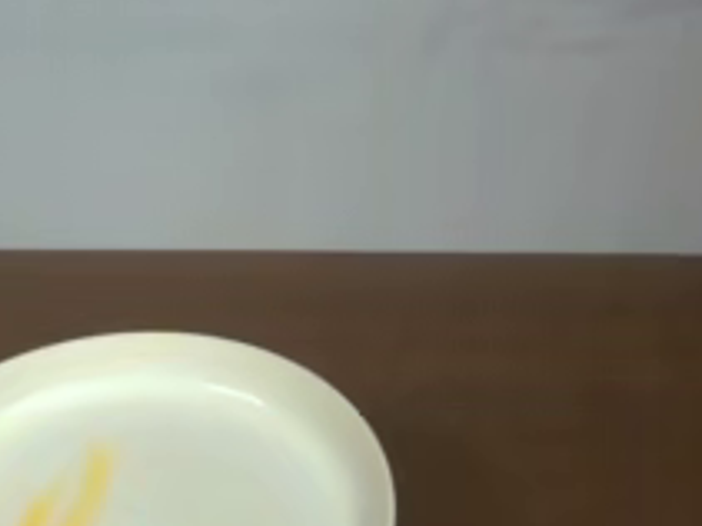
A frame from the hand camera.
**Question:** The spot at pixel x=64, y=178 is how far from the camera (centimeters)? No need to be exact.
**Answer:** 62 cm

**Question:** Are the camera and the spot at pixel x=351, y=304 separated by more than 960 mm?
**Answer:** No

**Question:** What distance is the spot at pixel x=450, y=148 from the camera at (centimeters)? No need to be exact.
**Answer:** 62 cm

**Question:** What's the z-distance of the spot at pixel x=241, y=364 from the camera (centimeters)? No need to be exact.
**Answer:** 42 cm

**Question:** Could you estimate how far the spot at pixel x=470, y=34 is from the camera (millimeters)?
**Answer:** 592 mm

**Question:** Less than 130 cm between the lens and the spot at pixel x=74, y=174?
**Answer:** Yes

